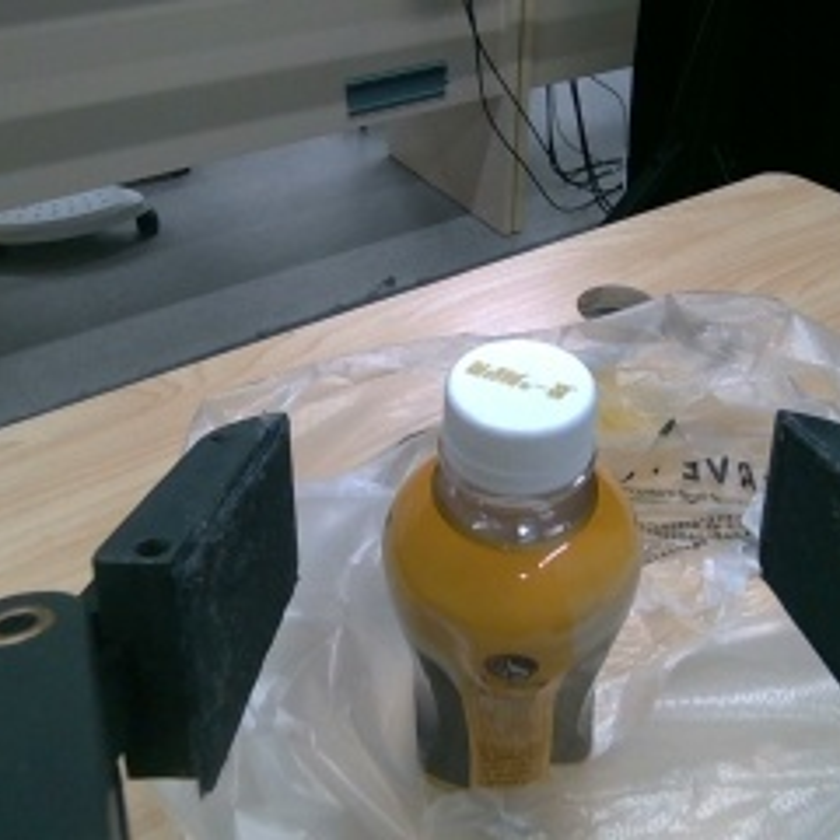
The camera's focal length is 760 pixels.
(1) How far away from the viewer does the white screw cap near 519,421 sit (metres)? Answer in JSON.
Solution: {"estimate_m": 0.140}
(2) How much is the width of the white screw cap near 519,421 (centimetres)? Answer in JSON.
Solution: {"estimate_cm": 2.8}
